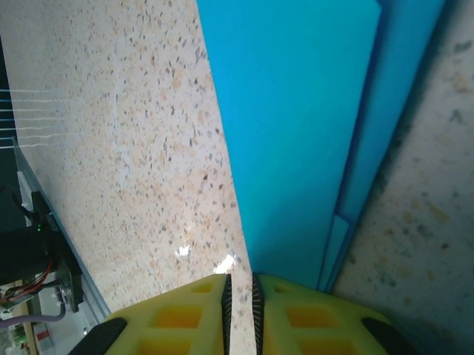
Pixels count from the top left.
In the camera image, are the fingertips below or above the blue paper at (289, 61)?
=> below
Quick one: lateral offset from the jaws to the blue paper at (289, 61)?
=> right: 0.011m
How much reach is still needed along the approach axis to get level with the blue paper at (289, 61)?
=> 0.007m
